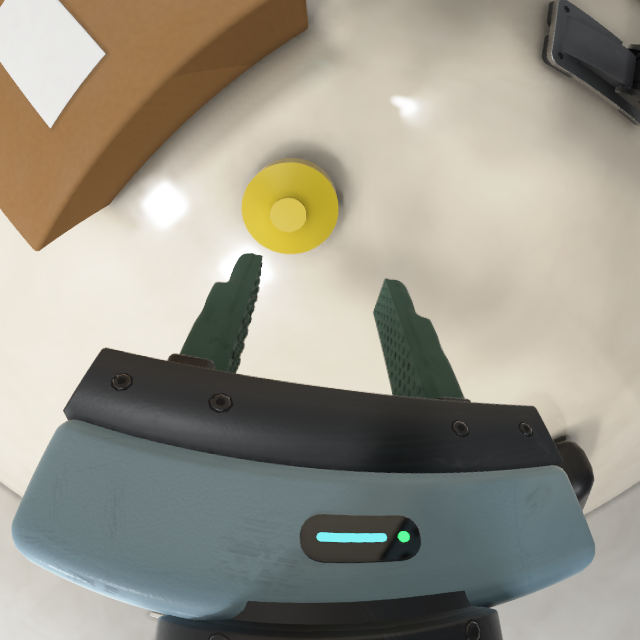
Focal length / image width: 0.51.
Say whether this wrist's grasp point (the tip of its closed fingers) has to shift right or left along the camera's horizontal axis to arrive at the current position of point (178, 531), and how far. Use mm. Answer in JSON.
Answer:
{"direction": "left", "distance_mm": 20}

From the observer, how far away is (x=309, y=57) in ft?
0.811

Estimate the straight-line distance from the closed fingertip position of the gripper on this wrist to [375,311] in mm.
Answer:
29

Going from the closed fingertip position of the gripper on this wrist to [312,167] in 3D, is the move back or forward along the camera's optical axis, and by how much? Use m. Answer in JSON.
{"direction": "forward", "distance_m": 0.134}

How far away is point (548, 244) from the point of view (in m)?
0.360

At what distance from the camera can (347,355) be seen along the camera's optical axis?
0.464 m

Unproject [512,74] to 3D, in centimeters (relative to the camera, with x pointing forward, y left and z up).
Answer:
(24.2, -20.8, 26.5)

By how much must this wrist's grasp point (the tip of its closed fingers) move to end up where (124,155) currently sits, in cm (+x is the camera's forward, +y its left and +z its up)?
(6.7, 16.5, 12.2)

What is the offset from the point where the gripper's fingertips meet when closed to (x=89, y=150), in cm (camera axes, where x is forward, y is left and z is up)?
(1.7, 16.2, 10.2)

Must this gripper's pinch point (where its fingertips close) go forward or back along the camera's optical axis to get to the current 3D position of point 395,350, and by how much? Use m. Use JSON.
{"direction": "back", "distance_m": 0.030}

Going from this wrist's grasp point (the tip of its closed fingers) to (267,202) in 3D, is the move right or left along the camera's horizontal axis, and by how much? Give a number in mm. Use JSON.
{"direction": "left", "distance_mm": 50}

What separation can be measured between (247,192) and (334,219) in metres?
0.089

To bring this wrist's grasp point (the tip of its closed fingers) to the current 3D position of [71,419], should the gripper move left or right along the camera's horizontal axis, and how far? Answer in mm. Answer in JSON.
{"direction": "left", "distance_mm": 47}

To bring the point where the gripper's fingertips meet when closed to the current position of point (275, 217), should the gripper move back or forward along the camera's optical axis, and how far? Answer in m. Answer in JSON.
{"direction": "forward", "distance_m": 0.144}

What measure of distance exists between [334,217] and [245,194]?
90mm

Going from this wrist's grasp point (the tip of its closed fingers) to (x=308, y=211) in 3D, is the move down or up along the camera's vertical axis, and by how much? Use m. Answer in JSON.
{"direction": "up", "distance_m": 0.086}

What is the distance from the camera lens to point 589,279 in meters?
0.389

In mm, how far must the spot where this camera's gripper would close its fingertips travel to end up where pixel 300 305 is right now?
264

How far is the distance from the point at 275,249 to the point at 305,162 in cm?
9.4

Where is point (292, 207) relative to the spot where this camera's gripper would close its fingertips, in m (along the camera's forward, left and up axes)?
(0.139, 0.026, 0.087)
